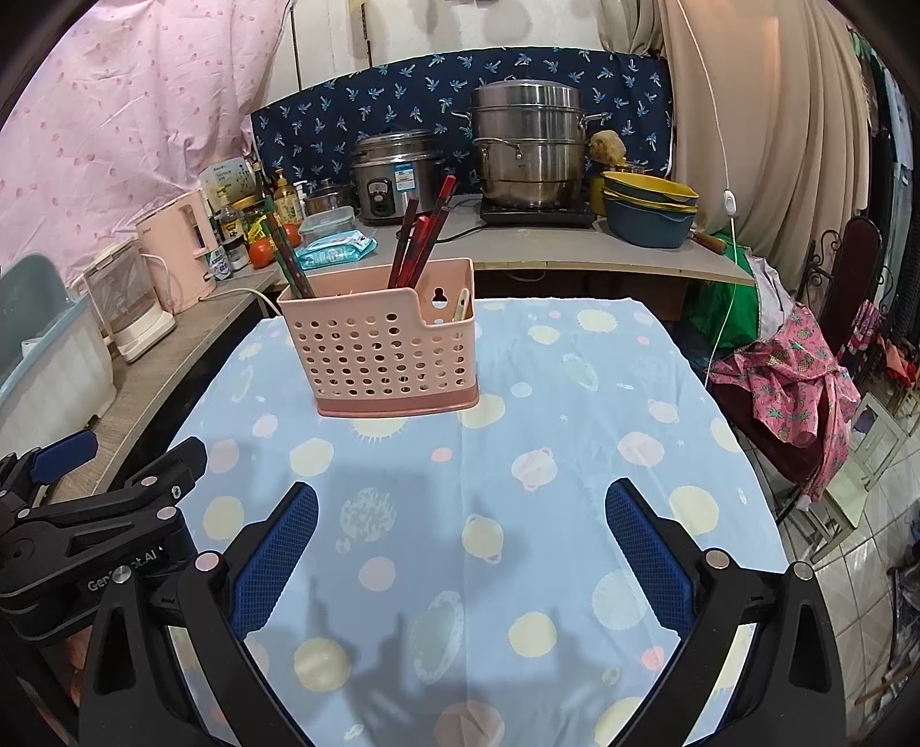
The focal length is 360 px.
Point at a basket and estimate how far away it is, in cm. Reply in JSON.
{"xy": [378, 354], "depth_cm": 33.4}
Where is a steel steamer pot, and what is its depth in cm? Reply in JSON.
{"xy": [528, 125], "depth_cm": 62.8}
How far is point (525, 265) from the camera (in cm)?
63.3
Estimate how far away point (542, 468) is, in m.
0.31
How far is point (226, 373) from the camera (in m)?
0.46
